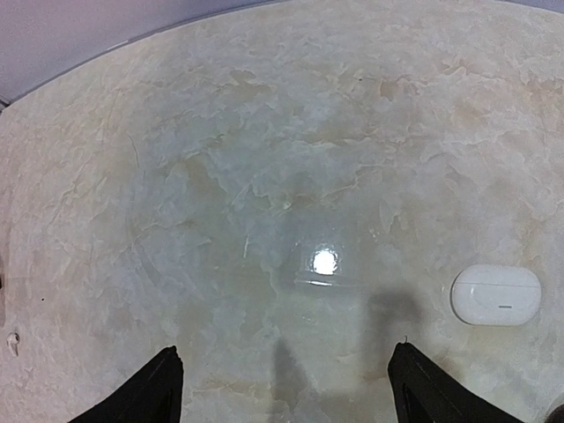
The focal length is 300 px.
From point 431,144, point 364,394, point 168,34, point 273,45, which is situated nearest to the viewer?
point 364,394

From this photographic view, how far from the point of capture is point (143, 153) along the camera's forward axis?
10.49 inches

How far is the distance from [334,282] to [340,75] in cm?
17.1

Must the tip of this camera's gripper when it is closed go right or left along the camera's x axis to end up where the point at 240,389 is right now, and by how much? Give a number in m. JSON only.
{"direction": "left", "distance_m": 0.033}

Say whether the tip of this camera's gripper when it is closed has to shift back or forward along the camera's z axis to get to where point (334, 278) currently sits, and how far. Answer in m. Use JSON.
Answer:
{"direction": "forward", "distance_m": 0.104}

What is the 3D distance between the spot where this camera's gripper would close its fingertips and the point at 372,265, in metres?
0.117

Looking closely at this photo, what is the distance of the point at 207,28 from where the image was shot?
298mm

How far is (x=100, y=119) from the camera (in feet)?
0.988

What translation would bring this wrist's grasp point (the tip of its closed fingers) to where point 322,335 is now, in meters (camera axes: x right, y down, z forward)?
(0.025, 0.031, 0.096)

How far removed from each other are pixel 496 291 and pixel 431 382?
0.127 m

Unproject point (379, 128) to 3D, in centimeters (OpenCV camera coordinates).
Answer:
(7.4, -6.3, 21.9)

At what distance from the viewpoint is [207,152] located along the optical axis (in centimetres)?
24.8

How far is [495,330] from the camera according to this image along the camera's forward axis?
160mm

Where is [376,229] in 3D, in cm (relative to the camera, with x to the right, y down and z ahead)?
(6.4, 1.3, 19.9)

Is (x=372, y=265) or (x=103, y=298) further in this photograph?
(x=103, y=298)

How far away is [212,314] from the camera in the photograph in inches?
8.25

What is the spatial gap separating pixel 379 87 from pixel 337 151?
0.229ft

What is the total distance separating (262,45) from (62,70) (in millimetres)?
394

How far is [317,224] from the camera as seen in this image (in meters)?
0.210

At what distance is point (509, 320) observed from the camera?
146 mm

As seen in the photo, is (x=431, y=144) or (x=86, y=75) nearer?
(x=431, y=144)

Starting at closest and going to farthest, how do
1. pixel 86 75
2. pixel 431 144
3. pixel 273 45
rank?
pixel 431 144 < pixel 273 45 < pixel 86 75

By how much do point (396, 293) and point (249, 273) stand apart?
103 millimetres

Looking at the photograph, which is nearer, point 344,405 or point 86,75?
point 344,405

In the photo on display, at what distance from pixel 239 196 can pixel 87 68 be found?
34.5 centimetres

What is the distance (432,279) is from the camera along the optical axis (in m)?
0.182

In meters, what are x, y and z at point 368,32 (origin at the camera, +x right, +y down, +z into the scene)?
(0.082, -0.171, 0.246)
